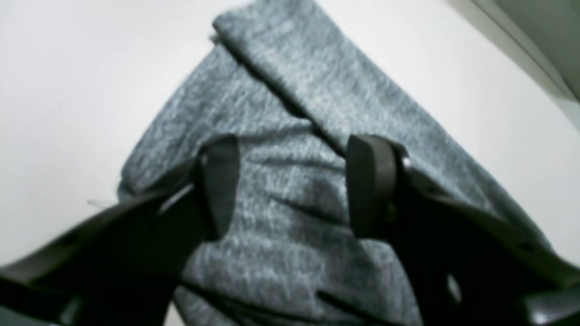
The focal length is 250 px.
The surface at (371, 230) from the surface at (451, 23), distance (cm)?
24.8 cm
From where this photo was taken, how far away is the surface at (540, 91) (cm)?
Around 26.6 cm.
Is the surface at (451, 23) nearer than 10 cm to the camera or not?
no
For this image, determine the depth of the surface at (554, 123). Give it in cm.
I'd estimate 25.6 cm.
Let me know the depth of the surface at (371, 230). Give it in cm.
8.9 cm or so.
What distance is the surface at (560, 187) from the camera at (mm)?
It's about 220 mm away.
